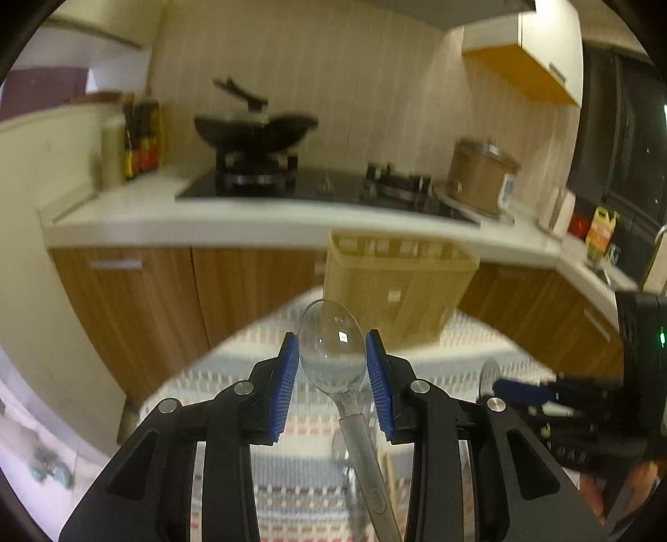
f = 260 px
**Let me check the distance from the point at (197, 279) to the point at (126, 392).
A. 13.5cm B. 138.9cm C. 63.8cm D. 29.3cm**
C.

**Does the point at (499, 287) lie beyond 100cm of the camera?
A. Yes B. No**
B.

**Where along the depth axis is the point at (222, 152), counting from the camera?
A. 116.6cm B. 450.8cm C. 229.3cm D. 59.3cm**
D.

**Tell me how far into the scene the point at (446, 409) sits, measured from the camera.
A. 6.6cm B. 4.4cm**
A.

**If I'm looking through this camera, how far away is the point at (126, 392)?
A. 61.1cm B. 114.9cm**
A.

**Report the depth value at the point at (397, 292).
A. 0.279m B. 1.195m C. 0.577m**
A.

